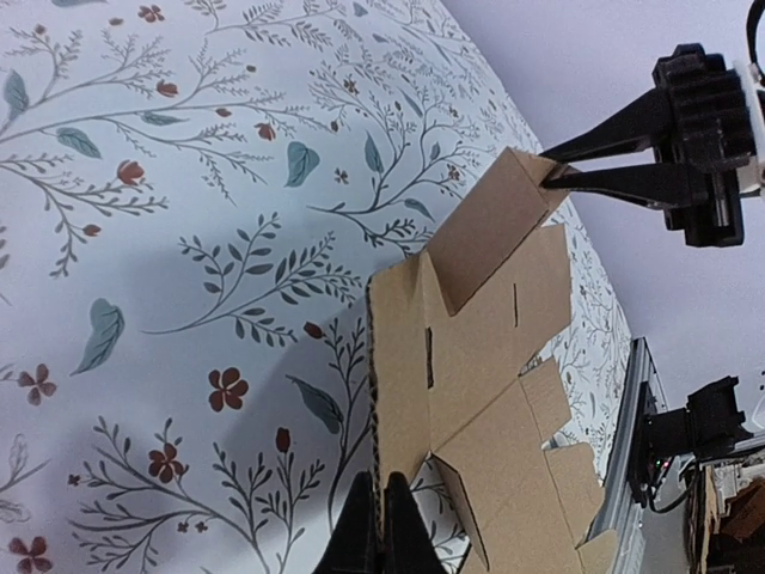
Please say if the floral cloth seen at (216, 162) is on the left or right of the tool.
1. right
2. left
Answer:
2
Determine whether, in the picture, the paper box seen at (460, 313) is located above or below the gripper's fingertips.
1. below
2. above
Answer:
2
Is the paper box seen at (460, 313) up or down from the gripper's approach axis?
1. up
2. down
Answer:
2
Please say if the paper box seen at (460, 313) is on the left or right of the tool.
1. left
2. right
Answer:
2
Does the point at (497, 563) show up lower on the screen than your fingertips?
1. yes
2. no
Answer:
1
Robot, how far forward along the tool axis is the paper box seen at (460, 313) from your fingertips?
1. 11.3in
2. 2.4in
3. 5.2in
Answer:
3
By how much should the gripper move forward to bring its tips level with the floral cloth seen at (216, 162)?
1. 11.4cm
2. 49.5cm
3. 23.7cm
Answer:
1
